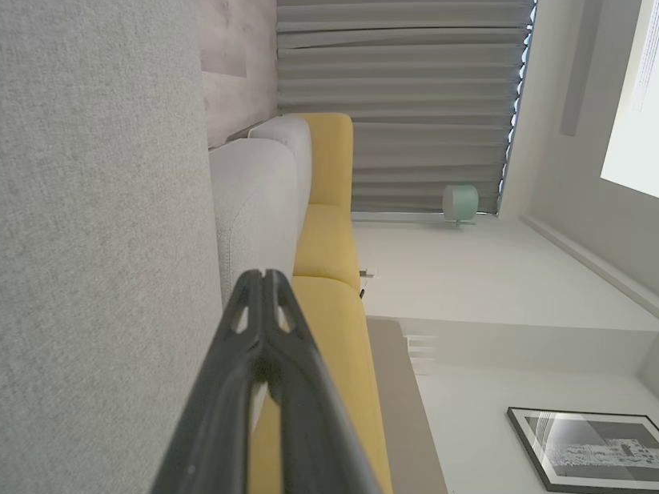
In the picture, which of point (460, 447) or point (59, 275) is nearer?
point (59, 275)

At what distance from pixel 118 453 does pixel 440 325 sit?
2.050 metres

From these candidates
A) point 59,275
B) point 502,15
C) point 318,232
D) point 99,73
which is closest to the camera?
point 59,275

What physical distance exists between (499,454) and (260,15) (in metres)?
2.743

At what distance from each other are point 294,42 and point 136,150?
11.600 ft

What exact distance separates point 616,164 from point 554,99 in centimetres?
90.0

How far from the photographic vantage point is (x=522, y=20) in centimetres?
332.2

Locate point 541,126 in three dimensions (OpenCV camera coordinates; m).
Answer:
(1.751, -1.013, 3.582)

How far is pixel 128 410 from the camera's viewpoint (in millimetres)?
199

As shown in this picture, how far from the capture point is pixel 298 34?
3290 millimetres

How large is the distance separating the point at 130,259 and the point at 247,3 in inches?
93.51

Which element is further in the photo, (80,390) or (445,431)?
(445,431)

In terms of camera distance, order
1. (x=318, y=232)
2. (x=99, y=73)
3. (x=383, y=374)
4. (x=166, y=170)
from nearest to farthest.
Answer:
(x=99, y=73) → (x=166, y=170) → (x=383, y=374) → (x=318, y=232)

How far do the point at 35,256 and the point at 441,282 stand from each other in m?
2.531

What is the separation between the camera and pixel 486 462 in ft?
5.393

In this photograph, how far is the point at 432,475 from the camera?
4.114ft

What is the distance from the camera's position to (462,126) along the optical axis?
361.1 cm

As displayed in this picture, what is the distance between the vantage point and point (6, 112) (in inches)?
4.60

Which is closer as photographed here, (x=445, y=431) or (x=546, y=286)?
(x=445, y=431)

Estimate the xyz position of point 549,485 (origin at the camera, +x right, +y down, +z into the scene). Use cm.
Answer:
(80.8, 88.4, 155.2)

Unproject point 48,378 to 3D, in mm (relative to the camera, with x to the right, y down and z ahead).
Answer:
(-112, 53, 138)

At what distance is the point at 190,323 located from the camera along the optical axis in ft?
0.971

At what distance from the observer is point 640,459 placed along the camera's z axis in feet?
5.576
